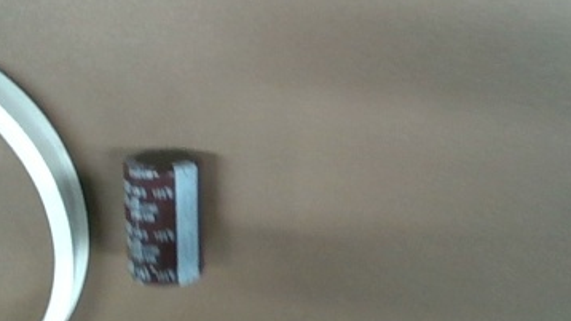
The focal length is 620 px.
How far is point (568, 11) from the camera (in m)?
0.231
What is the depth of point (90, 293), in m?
0.266
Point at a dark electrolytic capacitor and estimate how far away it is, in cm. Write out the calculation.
Location: (161, 178)
Edges: (127, 219), (198, 216)
Span in pixels = √((198 - 127)² + (219 - 216)²) = 71 px
Physical span ≈ 2.6 cm
Distance = focal length × physical span / span in pixels = 620 × 2.6 / 71 = 22.7 cm
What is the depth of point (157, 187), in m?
0.223
